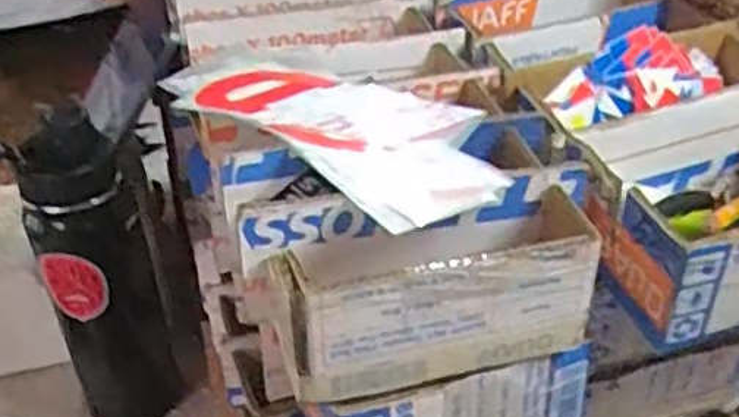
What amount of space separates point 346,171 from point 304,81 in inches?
4.38

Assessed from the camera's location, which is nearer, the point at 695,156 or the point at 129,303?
the point at 695,156

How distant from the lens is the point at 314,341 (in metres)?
0.405

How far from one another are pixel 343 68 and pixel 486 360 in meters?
0.242

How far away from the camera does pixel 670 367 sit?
1.881ft

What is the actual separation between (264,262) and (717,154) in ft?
1.014

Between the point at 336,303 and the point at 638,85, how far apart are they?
274 millimetres

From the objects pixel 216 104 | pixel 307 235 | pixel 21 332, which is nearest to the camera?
pixel 307 235

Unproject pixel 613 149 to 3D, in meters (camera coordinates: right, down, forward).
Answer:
(0.146, -0.035, 0.527)

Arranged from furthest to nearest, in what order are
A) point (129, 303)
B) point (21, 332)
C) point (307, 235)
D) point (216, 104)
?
point (21, 332) > point (129, 303) > point (216, 104) > point (307, 235)

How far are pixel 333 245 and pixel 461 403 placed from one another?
10.9 centimetres

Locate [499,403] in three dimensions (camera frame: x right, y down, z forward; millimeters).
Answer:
(70, 105, 469)

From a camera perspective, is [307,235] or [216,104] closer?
[307,235]

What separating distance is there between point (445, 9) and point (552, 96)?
0.129m

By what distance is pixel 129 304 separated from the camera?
70.0 centimetres

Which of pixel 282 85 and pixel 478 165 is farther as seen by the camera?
pixel 282 85

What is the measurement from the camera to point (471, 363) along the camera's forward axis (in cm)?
44.1

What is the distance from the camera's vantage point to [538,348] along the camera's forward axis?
0.451 meters

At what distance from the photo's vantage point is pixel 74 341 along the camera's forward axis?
2.393 feet

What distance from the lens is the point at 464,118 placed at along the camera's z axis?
1.637 feet

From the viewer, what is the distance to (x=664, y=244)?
43.8cm

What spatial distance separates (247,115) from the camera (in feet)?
1.697

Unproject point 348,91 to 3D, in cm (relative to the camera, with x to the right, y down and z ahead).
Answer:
(-1.2, -6.9, 53.6)
